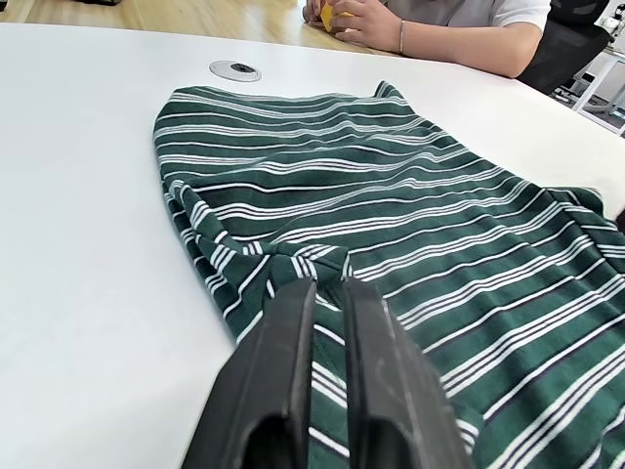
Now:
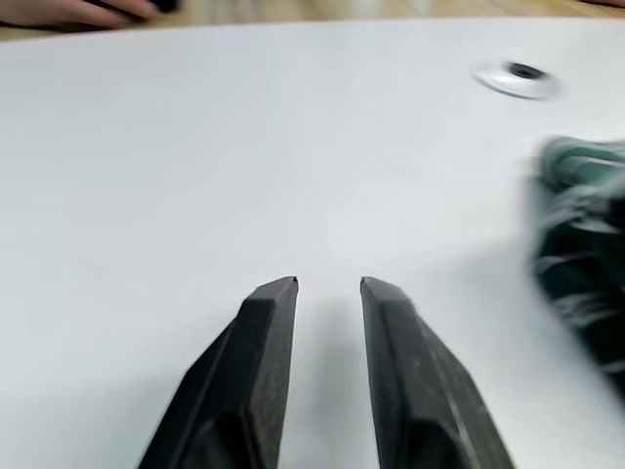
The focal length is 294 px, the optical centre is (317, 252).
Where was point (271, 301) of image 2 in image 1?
on the gripper
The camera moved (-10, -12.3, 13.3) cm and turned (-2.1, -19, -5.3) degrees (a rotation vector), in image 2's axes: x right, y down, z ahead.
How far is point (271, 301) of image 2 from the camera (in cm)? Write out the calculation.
Match in image 1: it moves with the camera, so can't triangulate
Depth ≈ 7.4 cm
